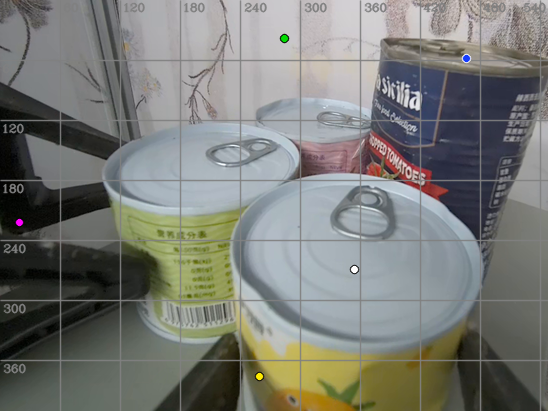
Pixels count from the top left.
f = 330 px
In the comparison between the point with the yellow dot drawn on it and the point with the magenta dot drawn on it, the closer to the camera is the point with the yellow dot drawn on it.
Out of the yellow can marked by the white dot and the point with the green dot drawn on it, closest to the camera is the yellow can marked by the white dot.
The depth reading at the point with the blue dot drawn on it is 11cm.
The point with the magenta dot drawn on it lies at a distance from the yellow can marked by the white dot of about 17cm.
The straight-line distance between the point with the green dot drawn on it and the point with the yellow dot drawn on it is 43cm.
